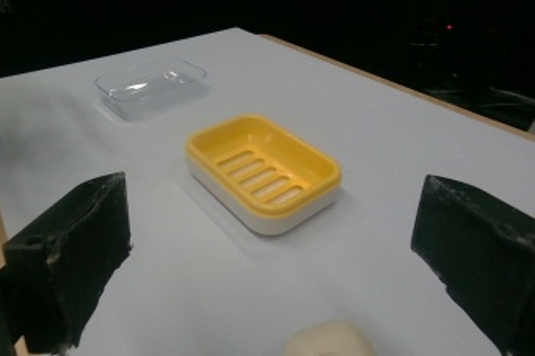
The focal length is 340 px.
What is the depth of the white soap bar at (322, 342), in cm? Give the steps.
Physical size ≈ 4.4 cm
Edge pixels: (287, 342), (369, 342)
Apparent size = 369 - 287 = 82 px
Distance = focal length × physical size / apparent size = 340 × 4.4 / 82 = 18.2 cm
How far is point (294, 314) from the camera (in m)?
0.223
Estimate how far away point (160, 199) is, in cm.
30.9
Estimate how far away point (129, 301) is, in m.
0.230
